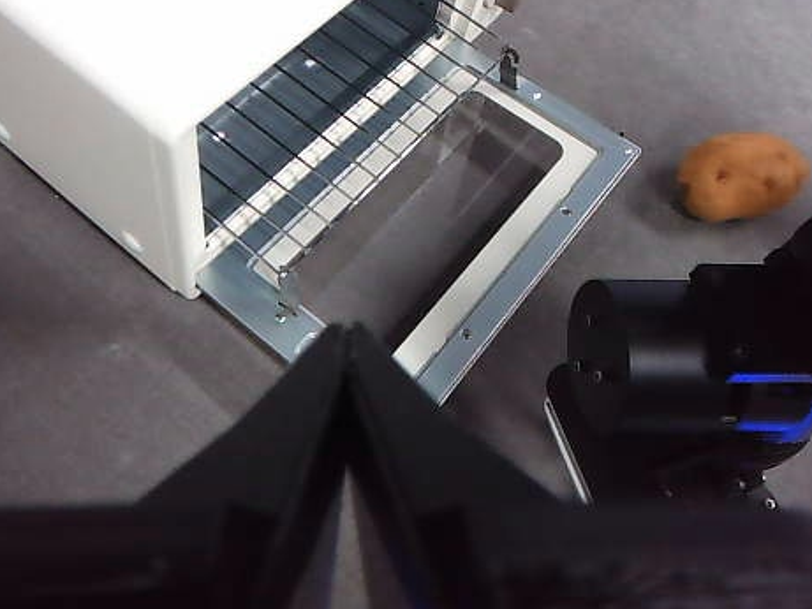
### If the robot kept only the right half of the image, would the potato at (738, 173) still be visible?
Yes

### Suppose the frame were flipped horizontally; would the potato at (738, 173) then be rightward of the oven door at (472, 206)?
No

